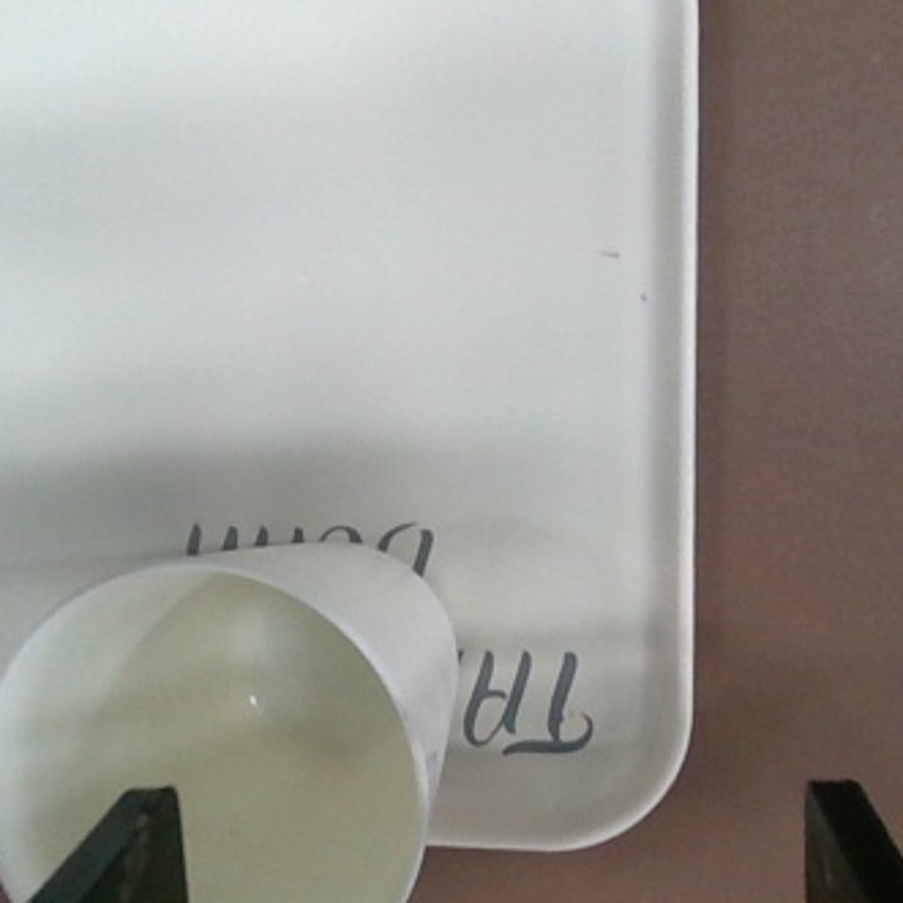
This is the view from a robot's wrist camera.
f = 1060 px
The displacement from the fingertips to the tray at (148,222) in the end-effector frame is 3 inches left, 4 inches up and 4 inches forward.
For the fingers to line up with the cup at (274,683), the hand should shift 2 inches left.
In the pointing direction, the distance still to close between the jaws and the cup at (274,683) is 3 inches.
